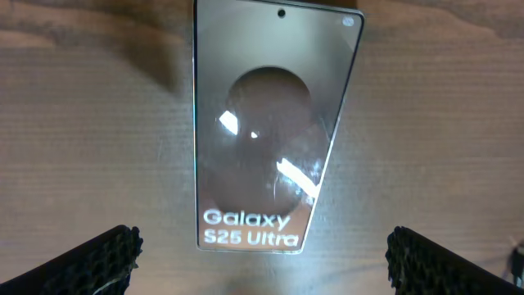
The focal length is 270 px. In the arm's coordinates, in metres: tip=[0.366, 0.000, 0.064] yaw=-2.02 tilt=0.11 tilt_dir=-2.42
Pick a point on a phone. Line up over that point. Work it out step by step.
Phone: at (270, 130)
Going straight down, the gripper lands at: (252, 153)
Gap right in the image ≈ 0.010 m
Gap up in the image ≈ 0.014 m
Image right, in the arm's axes = (cos(yaw), sin(yaw)) = (cos(-2.02), sin(-2.02)) = (-0.434, -0.901)
Image up, in the arm's axes = (-sin(yaw), cos(yaw)) = (0.901, -0.434)
Move = gap right · image right + gap up · image up = 0.010 · (-0.434, -0.901) + 0.014 · (0.901, -0.434) = (0.008, -0.015) m
Goal = tip + move = (0.366, 0.000) + (0.008, -0.015) = (0.374, -0.015) m
Distance to move = √(0.008² + (-0.015)²) = 0.017 m
Lined up before the move (within 0.02 m)? 0.017 < 0.02, so yes
